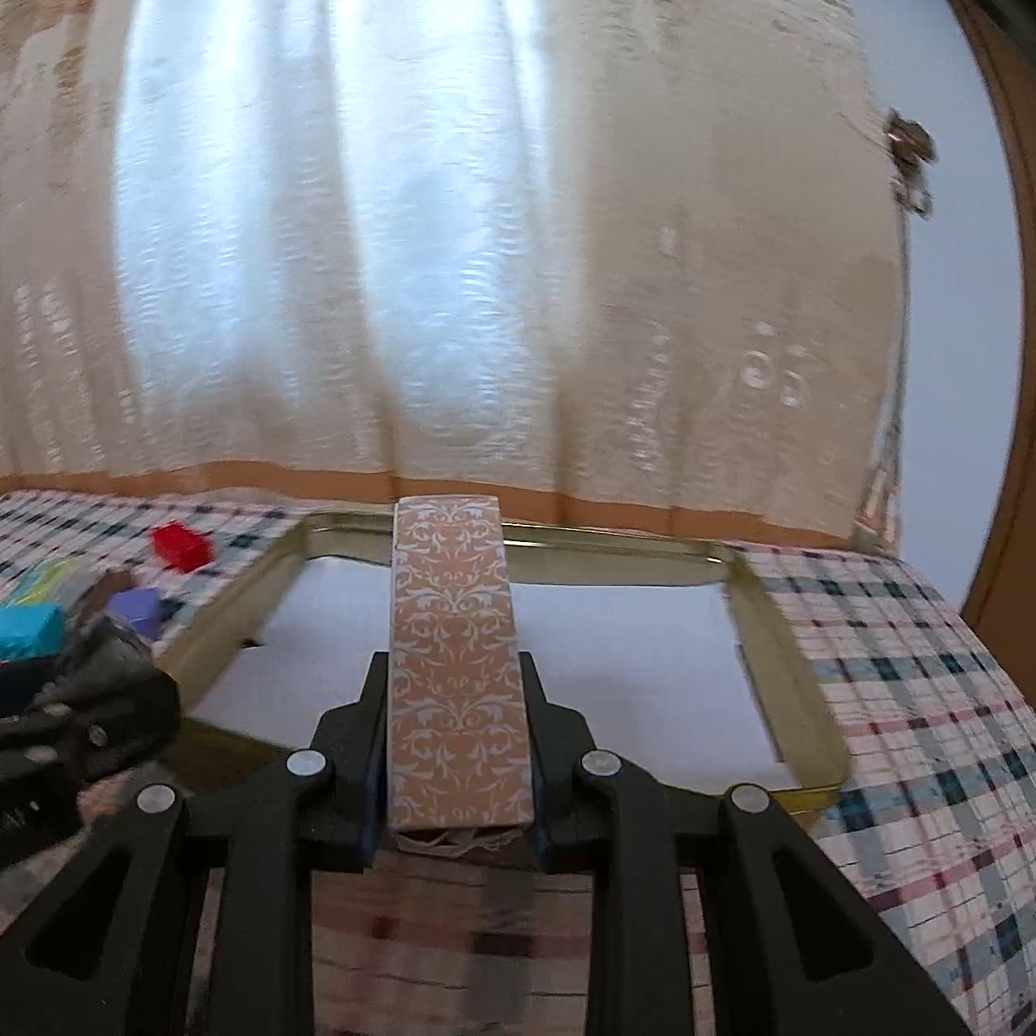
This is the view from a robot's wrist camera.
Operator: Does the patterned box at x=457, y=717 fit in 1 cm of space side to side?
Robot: no
